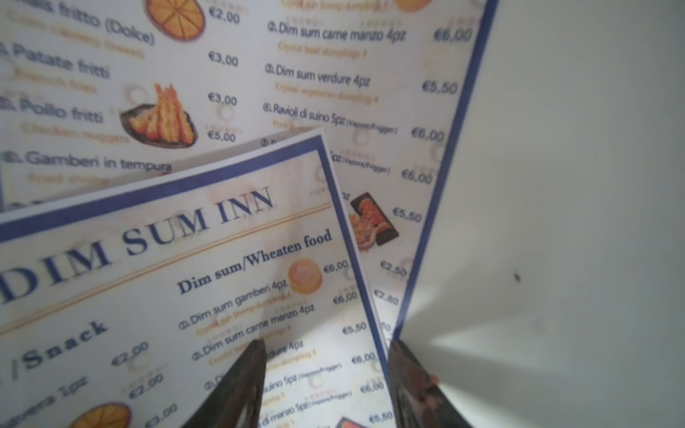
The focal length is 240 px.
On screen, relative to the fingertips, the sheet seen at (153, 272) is higher.
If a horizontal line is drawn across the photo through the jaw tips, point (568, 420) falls below it.
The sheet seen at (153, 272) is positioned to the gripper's left.
